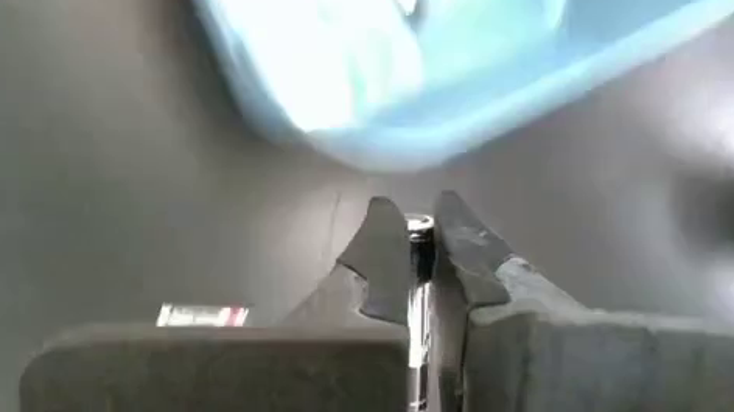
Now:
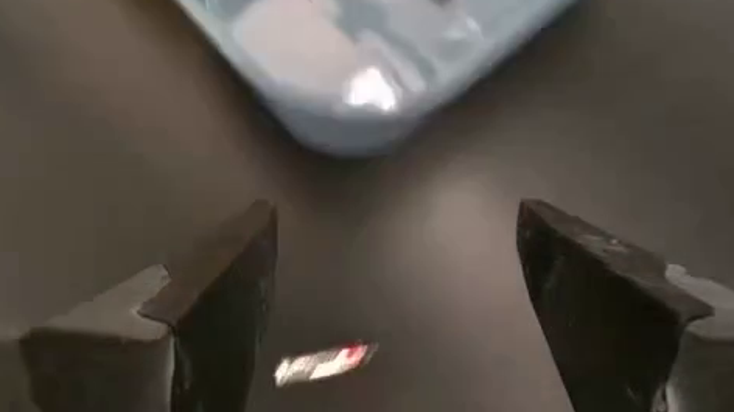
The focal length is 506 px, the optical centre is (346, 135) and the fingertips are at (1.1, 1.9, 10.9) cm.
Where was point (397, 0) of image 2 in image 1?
[375, 10]
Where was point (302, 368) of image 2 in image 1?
[185, 317]
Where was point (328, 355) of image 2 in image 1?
[207, 310]
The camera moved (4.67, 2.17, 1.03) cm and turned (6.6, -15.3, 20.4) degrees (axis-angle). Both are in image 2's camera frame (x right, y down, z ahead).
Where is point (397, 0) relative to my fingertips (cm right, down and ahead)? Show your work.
In image 1: (375, 10)
Lens distortion: small
Corrected for the turn = (375, 10) rotated by (-6.6, 15.3, -20.4) degrees = (474, 39)
Shift in x = 474 − 397 = 77 px
Pixels from centre = 474 − 346 = 128 px
Depth = (focal length × move right − pixels from centre × move ahead) / shift = (506 × 4.67 − 128 × 1.03) / 77 = (2363.02 − 131.84) / 77 = 2231.18 / 77 = 29.0 cm
Right of the camera = (x − centre x) × depth / focal length = (397 − 346) × 29.0 / 506 = 2.9 cm
Down from the camera = (y − centre y) × depth / focal length = (0 − 135) × 29.0 / 506 = -7.7 cm
From the fingertips = (right, down, depth) − fingertips = (2.9, -7.7, 29.0) − (1.1, 1.9, 10.9) = (1.8, -9.6, 18.1) cm
Between the fingers? no
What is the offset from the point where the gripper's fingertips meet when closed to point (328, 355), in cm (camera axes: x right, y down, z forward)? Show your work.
In image 1: (207, 310)
Lens distortion: small
Corrected for the turn = (207, 310) rotated by (-6.6, 15.3, -20.4) degrees = (421, 388)
Shift in x = 421 − 328 = 93 px
Pixels from centre = 421 − 346 = 75 px
Depth = (focal length × move right − pixels from centre × move ahead) / shift = (506 × 4.67 − 75 × 1.03) / 93 = (2363.02 − 77.25) / 93 = 2285.77 / 93 = 24.6 cm
Right of the camera = (x − centre x) × depth / focal length = (328 − 346) × 24.6 / 506 = -0.9 cm
Down from the camera = (y − centre y) × depth / focal length = (355 − 135) × 24.6 / 506 = 10.7 cm
From the fingertips = (right, down, depth) − fingertips = (-0.9, 10.7, 24.6) − (1.1, 1.9, 10.9) = (-2.0, 8.8, 13.7) cm
Between the fingers? no
